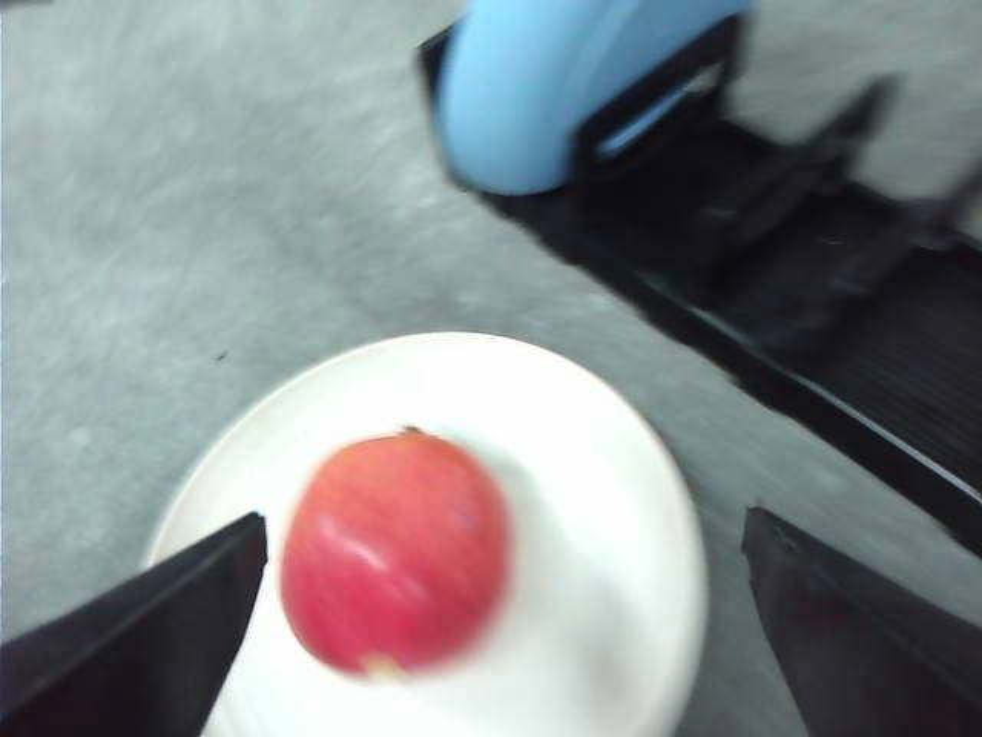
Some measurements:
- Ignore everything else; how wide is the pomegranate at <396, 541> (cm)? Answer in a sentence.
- Side to side, the width of the pomegranate at <396, 541> is about 6.9 centimetres.
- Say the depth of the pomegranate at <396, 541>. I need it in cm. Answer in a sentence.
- From where the picture was taken, the pomegranate at <396, 541> is about 20.3 centimetres away.
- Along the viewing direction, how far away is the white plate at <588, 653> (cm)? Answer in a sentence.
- Along the camera's viewing axis, the white plate at <588, 653> is 24.3 centimetres out.
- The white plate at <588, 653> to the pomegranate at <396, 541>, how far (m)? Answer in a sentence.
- In the real scene, the white plate at <588, 653> and the pomegranate at <396, 541> are separated by 0.088 metres, point to point.
